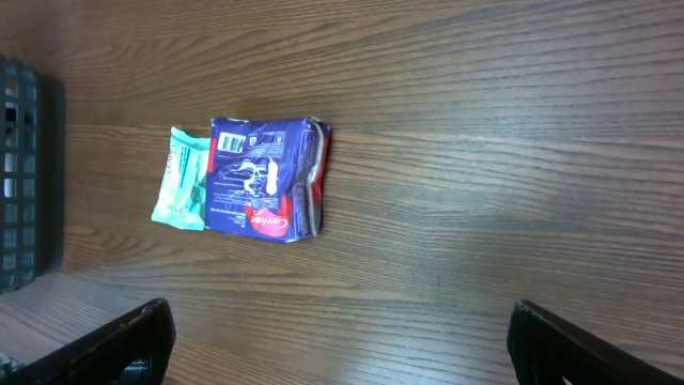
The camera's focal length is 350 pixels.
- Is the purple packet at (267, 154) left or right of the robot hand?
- left
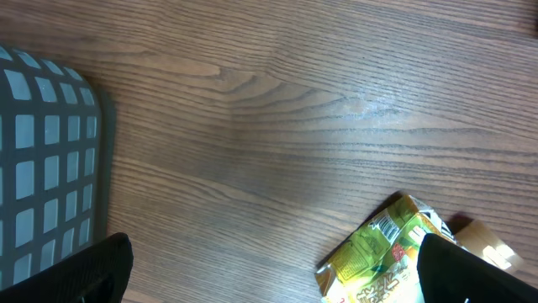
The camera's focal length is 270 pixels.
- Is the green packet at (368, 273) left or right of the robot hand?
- right
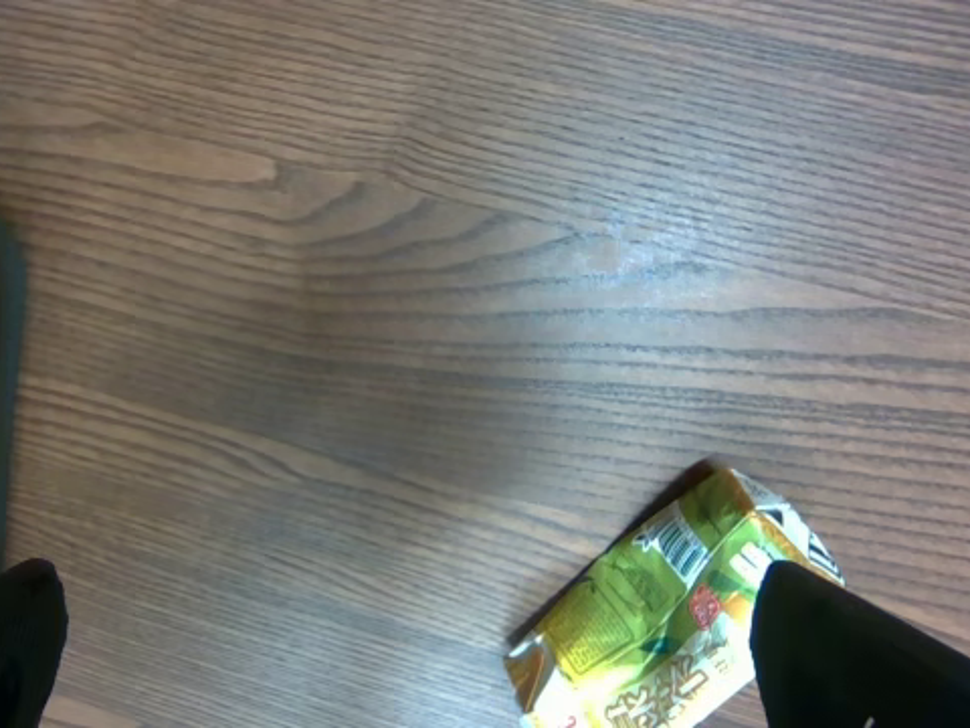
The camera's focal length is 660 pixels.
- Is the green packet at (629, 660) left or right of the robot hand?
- right
